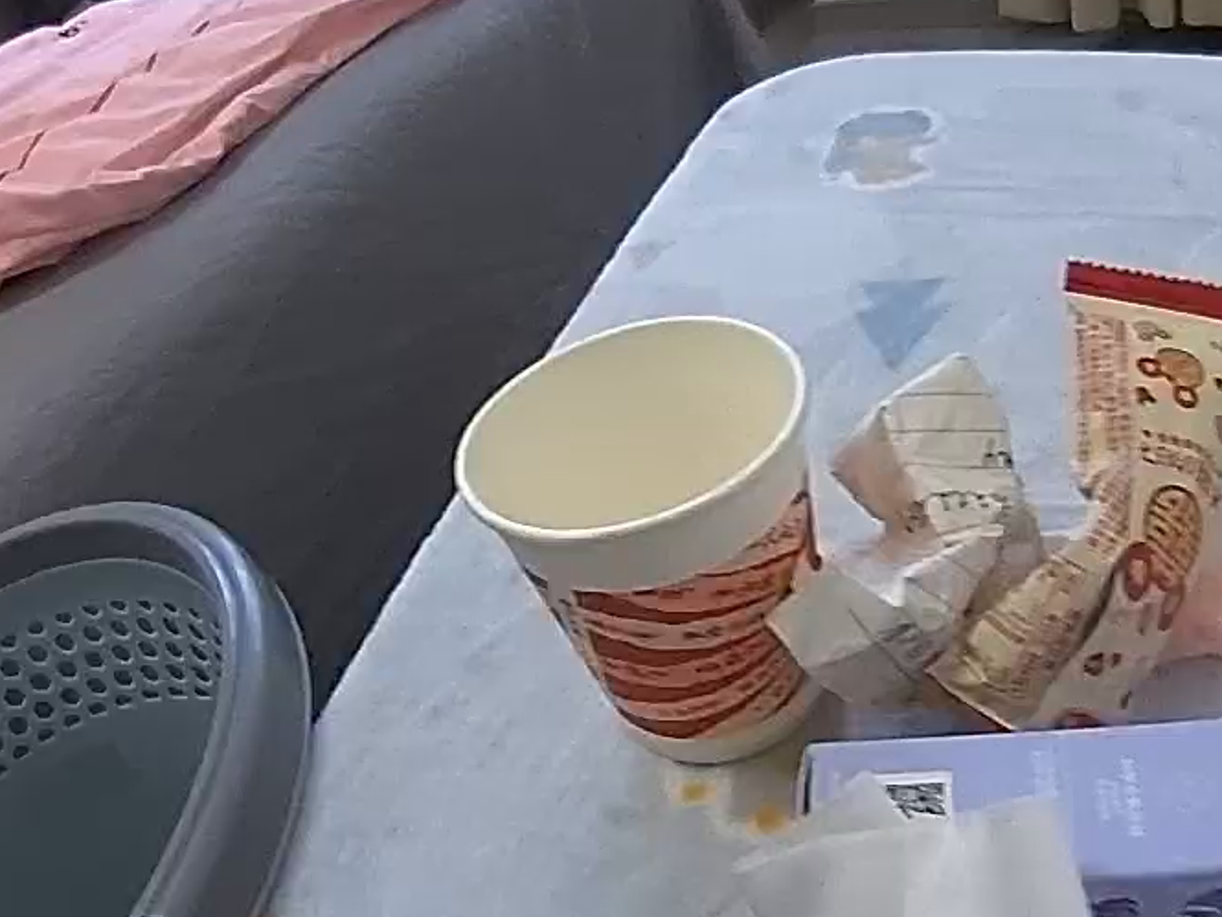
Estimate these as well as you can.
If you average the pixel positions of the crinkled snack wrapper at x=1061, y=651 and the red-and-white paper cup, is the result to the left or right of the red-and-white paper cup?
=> right
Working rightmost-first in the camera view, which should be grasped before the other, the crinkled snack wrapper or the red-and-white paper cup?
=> the crinkled snack wrapper
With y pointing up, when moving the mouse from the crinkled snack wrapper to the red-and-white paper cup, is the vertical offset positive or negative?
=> positive
